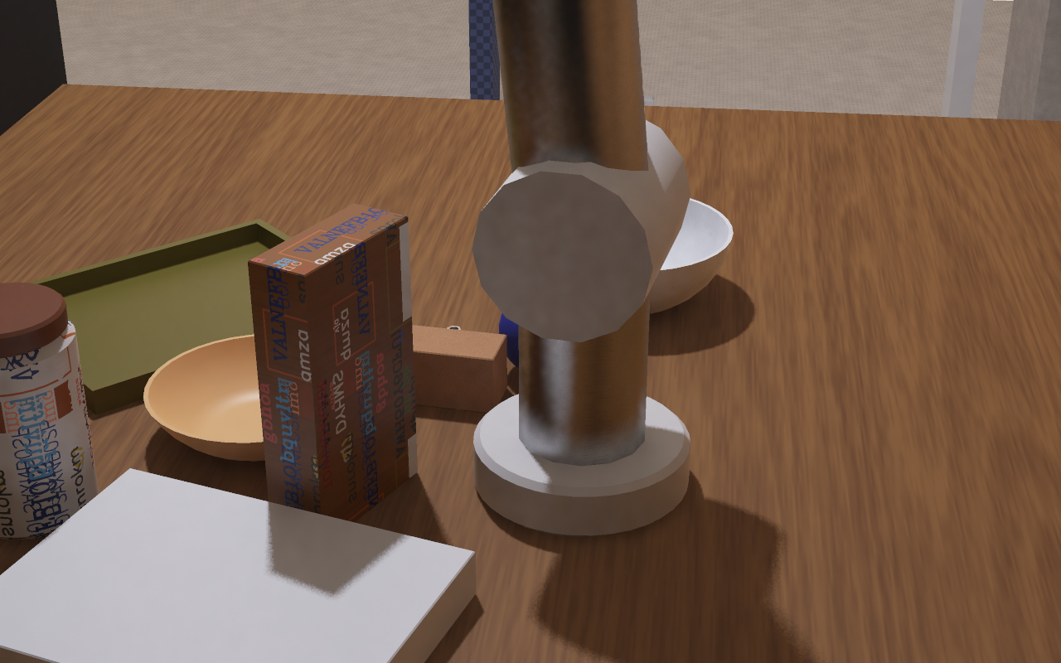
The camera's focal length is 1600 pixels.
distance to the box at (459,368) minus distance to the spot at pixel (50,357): 166 mm.
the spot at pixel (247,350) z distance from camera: 1102 mm.
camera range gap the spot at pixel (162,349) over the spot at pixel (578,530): 216 mm.
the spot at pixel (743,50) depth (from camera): 4837 mm.
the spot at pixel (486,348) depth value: 1074 mm.
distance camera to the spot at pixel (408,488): 996 mm.
